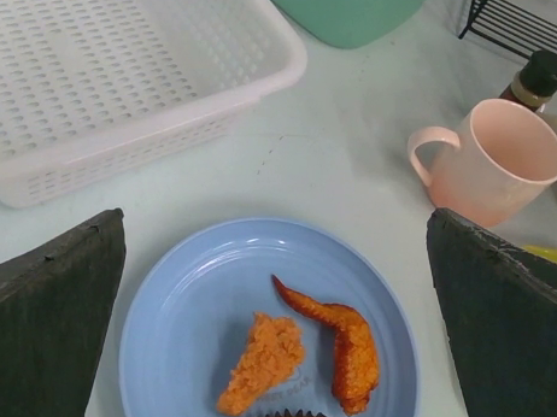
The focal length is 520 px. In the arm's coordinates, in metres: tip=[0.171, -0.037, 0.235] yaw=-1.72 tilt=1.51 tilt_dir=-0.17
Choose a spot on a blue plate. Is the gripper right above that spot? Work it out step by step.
Blue plate: at (200, 294)
Spot straight below the gripper: (192, 394)
Offset right in the image: about -0.001 m
Offset up in the image: about 0.066 m
Image right, in the arm's axes = (cos(yaw), sin(yaw)) = (cos(-1.72), sin(-1.72)) = (-0.149, -0.989)
Image up, in the arm's axes = (-sin(yaw), cos(yaw)) = (0.989, -0.149)
Move = offset right * image right + offset up * image up = -0.001 * (-0.149, -0.989) + 0.066 * (0.989, -0.149) = (0.065, -0.009) m
Target = tip + move = (0.171, -0.037) + (0.065, -0.009) = (0.236, -0.046) m
Distance to move = sqrt(0.065^2 + (-0.009)^2) = 0.066 m
Lined up (within 0.02 m)? 0.066 >= 0.02, so no
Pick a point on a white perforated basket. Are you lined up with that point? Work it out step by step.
White perforated basket: at (80, 40)
Spot straight below the gripper: (192, 394)
Offset right in the image: about -0.132 m
Offset up in the image: about 0.296 m
Image right, in the arm's axes = (cos(yaw), sin(yaw)) = (cos(-1.72), sin(-1.72)) = (-0.149, -0.989)
Image up, in the arm's axes = (-sin(yaw), cos(yaw)) = (0.989, -0.149)
Move = offset right * image right + offset up * image up = -0.132 * (-0.149, -0.989) + 0.296 * (0.989, -0.149) = (0.312, 0.086) m
Target = tip + move = (0.171, -0.037) + (0.312, 0.086) = (0.483, 0.049) m
Distance to move = sqrt(0.312^2 + 0.086^2) = 0.324 m
Lined up (within 0.02 m)? 0.324 >= 0.02, so no
